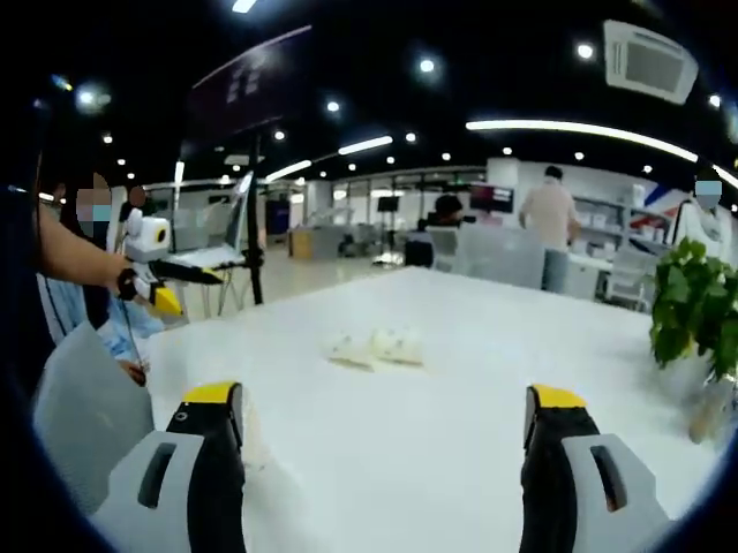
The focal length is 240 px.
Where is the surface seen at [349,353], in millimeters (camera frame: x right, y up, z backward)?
(-54, -125, -401)

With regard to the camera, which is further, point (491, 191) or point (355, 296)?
point (491, 191)

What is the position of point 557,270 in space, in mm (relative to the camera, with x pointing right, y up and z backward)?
(1648, 91, -1863)

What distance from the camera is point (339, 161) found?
5.54m

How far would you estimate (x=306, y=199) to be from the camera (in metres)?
5.62

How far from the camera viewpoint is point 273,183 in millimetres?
5381

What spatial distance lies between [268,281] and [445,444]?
4032 mm

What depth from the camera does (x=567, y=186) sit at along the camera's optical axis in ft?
11.61

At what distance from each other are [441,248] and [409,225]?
3.67 meters

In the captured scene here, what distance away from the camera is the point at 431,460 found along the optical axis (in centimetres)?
21.8

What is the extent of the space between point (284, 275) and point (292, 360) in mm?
3979

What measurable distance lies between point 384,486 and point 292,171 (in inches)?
252.45

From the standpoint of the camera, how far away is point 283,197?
219.90 inches

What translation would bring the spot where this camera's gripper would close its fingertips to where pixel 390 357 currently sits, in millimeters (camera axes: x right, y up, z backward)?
(4, -84, -294)

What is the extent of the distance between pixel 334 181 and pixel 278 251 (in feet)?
7.50

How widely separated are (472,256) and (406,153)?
5.24 meters

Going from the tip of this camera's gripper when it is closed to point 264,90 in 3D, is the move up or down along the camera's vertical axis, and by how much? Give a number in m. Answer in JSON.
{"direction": "up", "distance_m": 0.595}

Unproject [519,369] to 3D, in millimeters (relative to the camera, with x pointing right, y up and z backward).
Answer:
(260, -169, -387)

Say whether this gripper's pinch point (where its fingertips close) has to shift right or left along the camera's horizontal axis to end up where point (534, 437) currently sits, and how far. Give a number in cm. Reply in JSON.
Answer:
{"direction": "right", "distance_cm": 4.5}

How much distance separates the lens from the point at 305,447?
0.23m

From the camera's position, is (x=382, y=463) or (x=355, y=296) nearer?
(x=382, y=463)

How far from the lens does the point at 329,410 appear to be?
30.0cm

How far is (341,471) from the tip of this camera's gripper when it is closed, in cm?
17.7

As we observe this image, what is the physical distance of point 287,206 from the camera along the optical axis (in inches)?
222.62

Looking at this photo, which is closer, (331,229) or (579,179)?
(579,179)

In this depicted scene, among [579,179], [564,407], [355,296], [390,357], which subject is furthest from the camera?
[579,179]

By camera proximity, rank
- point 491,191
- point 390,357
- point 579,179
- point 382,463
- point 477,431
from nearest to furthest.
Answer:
point 382,463
point 477,431
point 390,357
point 491,191
point 579,179
